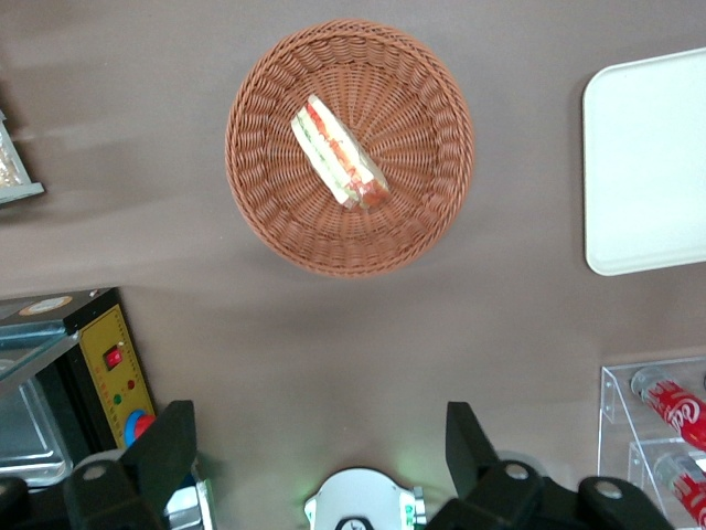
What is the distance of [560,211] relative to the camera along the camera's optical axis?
1.872 ft

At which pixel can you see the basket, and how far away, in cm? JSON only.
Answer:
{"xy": [276, 225], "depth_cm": 55.5}

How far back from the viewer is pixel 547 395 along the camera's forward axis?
2.163ft

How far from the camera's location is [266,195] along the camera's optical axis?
556 millimetres

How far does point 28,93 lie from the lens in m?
0.55

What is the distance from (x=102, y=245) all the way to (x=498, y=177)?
21.99 inches

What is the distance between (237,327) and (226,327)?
17mm

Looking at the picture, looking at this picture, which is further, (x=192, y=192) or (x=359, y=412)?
(x=359, y=412)

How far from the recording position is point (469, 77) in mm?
523

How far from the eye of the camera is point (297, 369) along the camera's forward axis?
66.1 cm

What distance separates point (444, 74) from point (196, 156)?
0.33 metres

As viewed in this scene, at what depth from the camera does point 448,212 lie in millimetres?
521

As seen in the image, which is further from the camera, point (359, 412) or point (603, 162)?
point (359, 412)

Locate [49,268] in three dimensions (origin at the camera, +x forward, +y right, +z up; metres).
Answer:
(0.623, -0.450, 0.003)

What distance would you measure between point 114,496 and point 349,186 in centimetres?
37.6

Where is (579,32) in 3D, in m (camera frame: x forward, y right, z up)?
(0.504, 0.265, 0.282)

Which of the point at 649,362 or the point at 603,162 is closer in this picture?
the point at 603,162

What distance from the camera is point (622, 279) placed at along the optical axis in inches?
23.50
